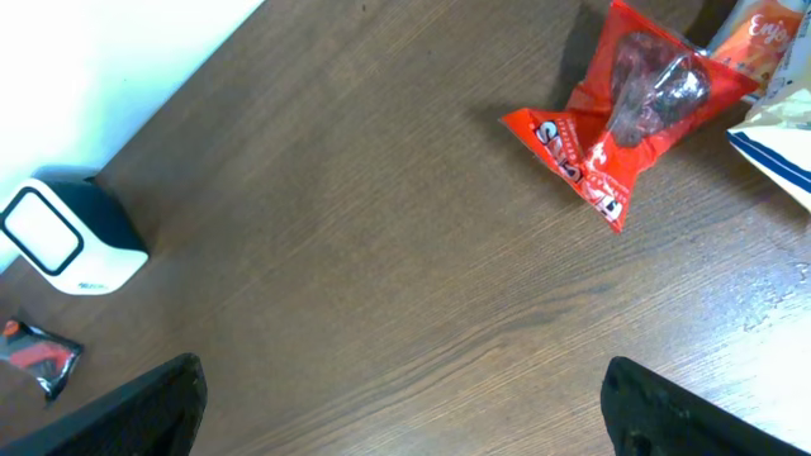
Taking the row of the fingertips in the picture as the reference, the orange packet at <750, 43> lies above it.
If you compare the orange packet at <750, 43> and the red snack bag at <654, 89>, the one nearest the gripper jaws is the red snack bag.
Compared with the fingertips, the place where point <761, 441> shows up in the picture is lower.
